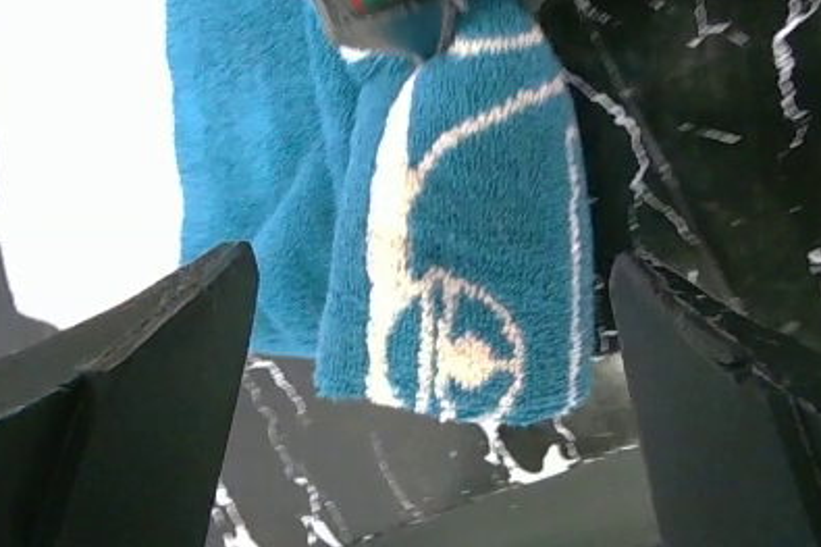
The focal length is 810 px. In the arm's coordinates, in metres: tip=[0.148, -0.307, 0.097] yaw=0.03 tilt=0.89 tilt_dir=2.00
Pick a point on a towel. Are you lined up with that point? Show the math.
Towel: pixel (406, 196)
Where the gripper would land if lowered straight down: (514, 245)
Error right in the image: about -0.024 m
Error up in the image: about 0.012 m
Image right, in the arm's axes = (cos(yaw), sin(yaw)) = (cos(0.03), sin(0.03)) = (1.000, 0.030)
Image up, in the arm's axes = (-sin(yaw), cos(yaw)) = (-0.030, 1.000)
Move = error right * image right + error up * image up = -0.024 * (1.000, 0.030) + 0.012 * (-0.030, 1.000) = (-0.024, 0.011) m
Goal = tip + move = (0.148, -0.307) + (-0.024, 0.011) = (0.124, -0.296) m
Length of the move = sqrt((-0.024)^2 + 0.011^2) = 0.026 m
Lined up (within 0.02 m)? 0.026 >= 0.02, so no
